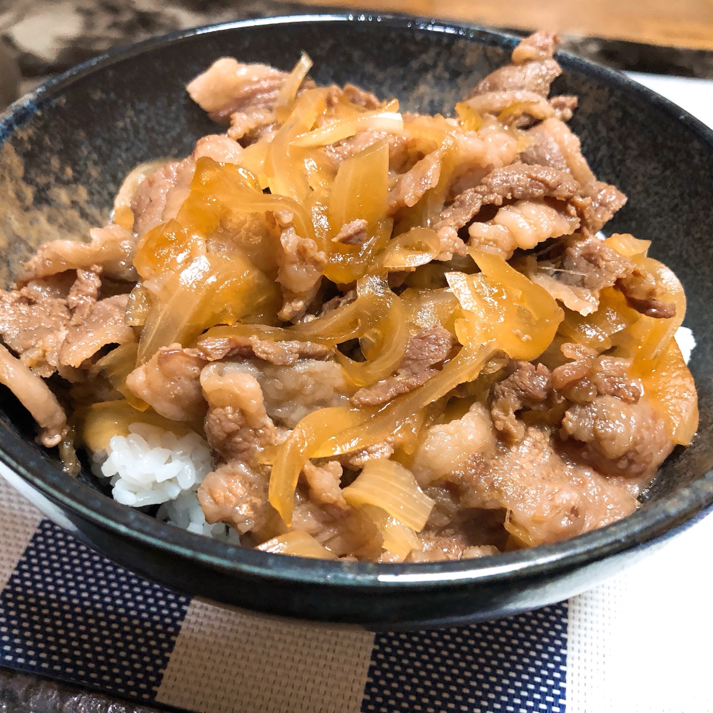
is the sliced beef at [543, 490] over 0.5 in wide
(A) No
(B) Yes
(B)
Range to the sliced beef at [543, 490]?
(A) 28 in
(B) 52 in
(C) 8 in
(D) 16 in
(C)
